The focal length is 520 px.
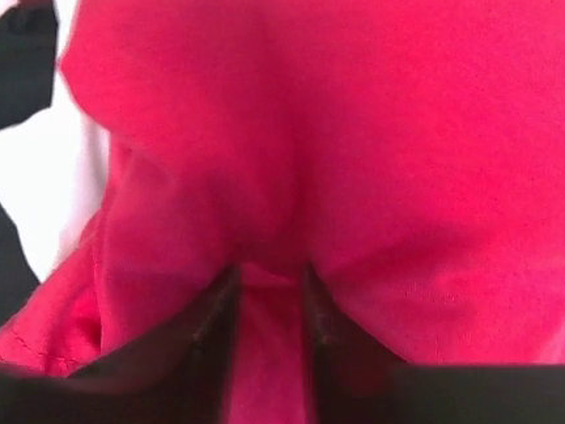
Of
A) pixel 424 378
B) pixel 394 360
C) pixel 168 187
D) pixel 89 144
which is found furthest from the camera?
pixel 89 144

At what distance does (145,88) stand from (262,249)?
0.049 meters

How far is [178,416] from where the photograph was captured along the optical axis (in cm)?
6.6

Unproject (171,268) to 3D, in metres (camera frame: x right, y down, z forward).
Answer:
(-0.027, 0.014, 0.125)

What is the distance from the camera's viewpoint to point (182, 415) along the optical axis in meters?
0.068

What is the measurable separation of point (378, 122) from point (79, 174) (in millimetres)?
85

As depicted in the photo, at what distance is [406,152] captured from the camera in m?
0.127

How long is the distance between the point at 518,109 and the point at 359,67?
0.041 m

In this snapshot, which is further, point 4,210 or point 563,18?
point 4,210

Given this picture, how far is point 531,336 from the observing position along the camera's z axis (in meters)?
0.136

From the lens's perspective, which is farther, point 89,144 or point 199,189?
point 89,144

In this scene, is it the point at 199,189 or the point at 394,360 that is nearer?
the point at 394,360

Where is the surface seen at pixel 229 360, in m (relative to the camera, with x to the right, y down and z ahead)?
(-0.012, 0.033, 0.115)

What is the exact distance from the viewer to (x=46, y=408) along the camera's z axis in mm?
38

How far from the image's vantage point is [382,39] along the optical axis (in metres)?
0.123

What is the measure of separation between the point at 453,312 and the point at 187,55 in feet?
0.301

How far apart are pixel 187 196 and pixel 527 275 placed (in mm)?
89

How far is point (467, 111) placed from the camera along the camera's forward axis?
0.412 feet

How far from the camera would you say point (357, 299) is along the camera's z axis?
0.137 meters

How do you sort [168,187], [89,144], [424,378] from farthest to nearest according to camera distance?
[89,144] → [168,187] → [424,378]

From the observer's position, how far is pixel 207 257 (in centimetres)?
12.8

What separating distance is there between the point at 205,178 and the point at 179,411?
0.214 ft

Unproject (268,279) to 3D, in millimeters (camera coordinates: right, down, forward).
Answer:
(-4, 18, 136)
